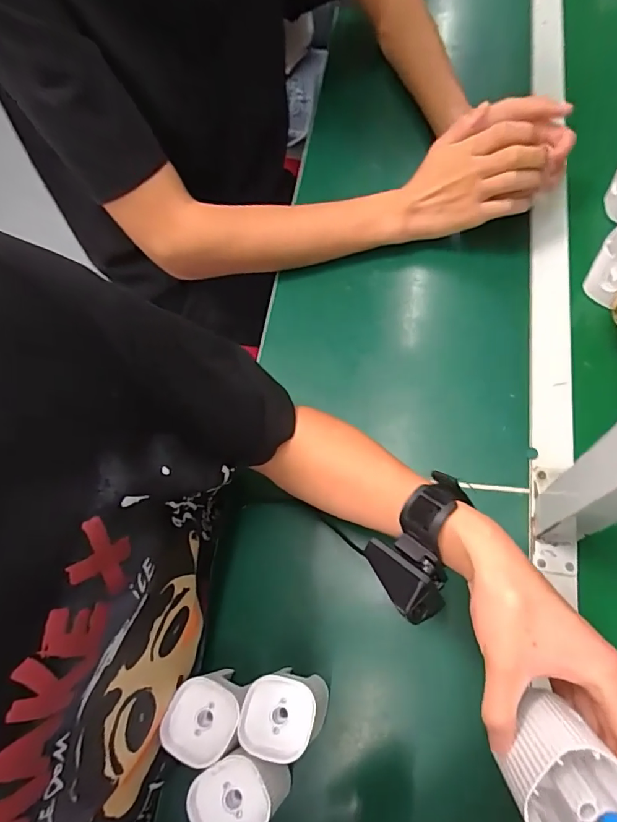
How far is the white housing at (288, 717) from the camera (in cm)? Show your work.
Edges: (285, 669), (285, 765)
Physical size ≈ 7.6 cm
Size in pixels = 765 - 669 = 96 px
Focal length ≈ 470 px
Depth = focal length * physical size / size in pixels = 470 * 7.6 / 96 = 37.2 cm
